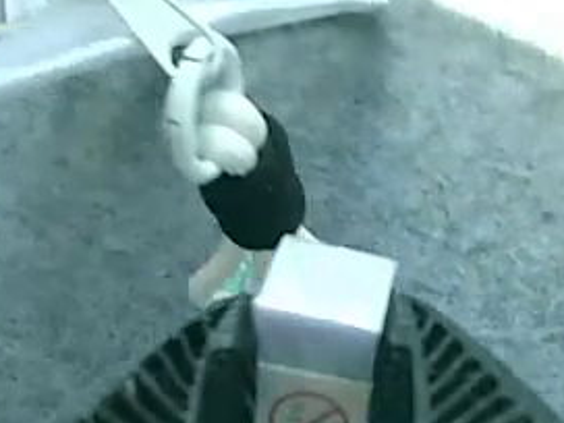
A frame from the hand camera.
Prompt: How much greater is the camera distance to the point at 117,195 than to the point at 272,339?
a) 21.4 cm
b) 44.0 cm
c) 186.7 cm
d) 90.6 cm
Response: a)

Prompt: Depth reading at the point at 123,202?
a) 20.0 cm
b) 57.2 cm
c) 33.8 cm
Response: c)

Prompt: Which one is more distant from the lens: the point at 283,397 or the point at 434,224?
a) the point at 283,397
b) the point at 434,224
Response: b)

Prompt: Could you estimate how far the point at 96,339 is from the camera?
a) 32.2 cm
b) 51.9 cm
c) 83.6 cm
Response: a)

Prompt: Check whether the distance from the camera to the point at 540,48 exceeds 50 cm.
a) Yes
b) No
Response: b)

